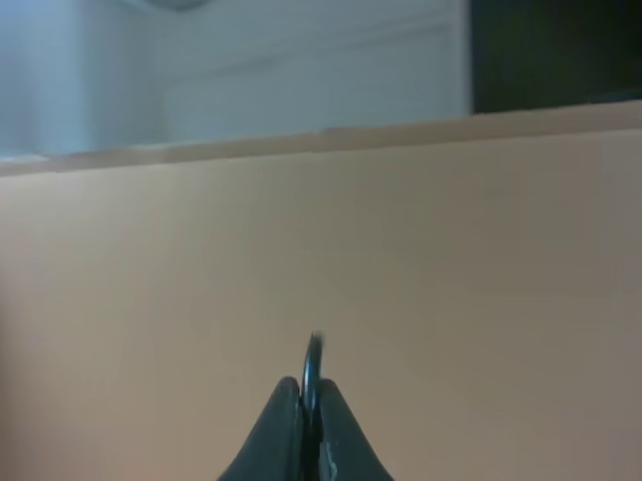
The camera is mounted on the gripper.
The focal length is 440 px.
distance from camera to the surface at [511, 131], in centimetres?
The surface at [511, 131] sits about 59.6 centimetres away.
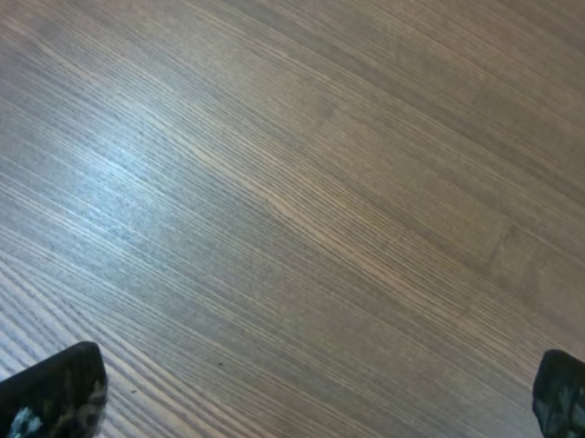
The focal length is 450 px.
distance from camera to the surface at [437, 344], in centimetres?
The surface at [437, 344] sits about 31.2 centimetres away.
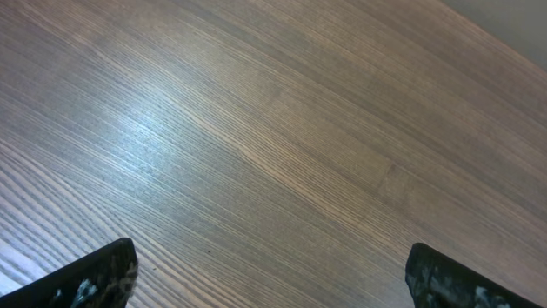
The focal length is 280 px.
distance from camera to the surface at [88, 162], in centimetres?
The surface at [88, 162] sits about 29.2 centimetres away.
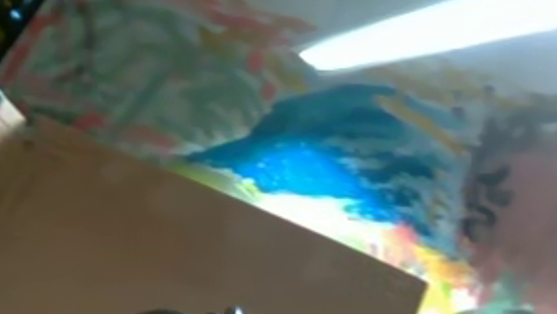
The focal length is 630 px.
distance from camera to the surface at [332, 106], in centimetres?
The surface at [332, 106] sits about 294.0 centimetres away.
